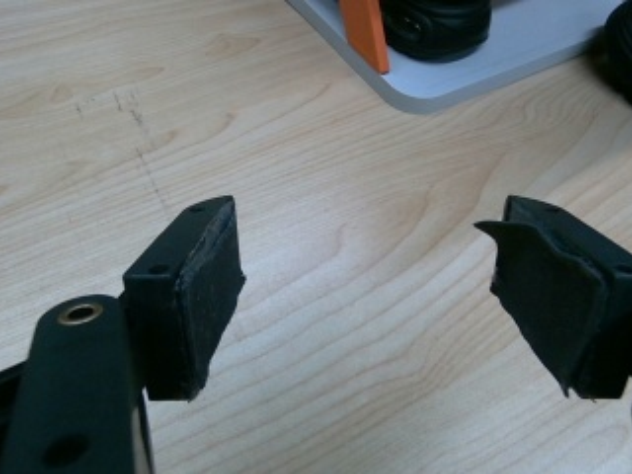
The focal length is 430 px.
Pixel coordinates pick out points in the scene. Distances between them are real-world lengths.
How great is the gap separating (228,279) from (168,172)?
13.3 centimetres

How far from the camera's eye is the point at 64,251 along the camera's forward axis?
188 millimetres

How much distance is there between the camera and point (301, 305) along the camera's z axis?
0.587 feet

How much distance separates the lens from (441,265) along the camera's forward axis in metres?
0.19

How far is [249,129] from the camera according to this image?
0.773 feet

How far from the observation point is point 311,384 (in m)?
0.16

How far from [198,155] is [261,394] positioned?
4.94 inches

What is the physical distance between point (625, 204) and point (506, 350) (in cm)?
11.8

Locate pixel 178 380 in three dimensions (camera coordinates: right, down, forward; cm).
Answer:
(-2.5, 2.6, 8.0)

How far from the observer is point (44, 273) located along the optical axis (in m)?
0.18

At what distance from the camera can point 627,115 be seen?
10.29 inches

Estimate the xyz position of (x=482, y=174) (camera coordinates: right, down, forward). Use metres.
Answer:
(0.090, -0.033, 0.225)

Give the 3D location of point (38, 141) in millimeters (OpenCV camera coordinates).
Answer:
(-141, -49, 223)

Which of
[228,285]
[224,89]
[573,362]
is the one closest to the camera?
[573,362]

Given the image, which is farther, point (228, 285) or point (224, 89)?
point (224, 89)

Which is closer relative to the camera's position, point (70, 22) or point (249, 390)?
point (249, 390)

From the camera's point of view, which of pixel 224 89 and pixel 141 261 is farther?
pixel 224 89

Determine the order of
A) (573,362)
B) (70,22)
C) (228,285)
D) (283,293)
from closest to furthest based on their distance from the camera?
(573,362) → (228,285) → (283,293) → (70,22)

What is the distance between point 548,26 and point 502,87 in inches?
3.01

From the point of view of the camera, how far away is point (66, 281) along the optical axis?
0.590 ft

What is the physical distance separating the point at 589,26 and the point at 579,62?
3.3cm

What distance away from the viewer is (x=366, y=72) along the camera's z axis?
261 mm

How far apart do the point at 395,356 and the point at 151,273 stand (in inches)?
4.65
